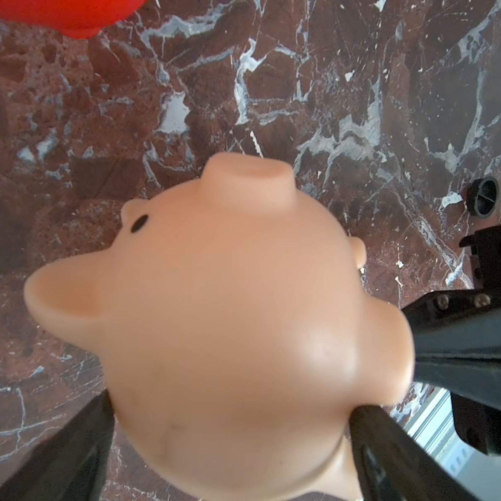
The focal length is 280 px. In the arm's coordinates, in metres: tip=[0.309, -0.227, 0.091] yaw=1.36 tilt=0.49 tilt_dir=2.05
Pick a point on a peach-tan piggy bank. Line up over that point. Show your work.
Peach-tan piggy bank: at (230, 322)
Going straight down, the gripper lands at: (230, 408)
Error right in the picture ≈ -0.008 m
Error up in the picture ≈ 0.036 m
Picture right, in the arm's axes = (cos(yaw), sin(yaw)) = (cos(1.36), sin(1.36)) = (0.209, 0.978)
Picture up, in the arm's axes = (-sin(yaw), cos(yaw)) = (-0.978, 0.209)
Move = error right * picture right + error up * picture up = -0.008 * (0.209, 0.978) + 0.036 * (-0.978, 0.209) = (-0.037, 0.000) m
New position = tip + move = (0.309, -0.227) + (-0.037, 0.000) = (0.272, -0.227) m
Distance to move = sqrt((-0.037)^2 + 0.000^2) = 0.037 m
Lined up before moving (within 0.02 m)? 0.037 >= 0.02, so no
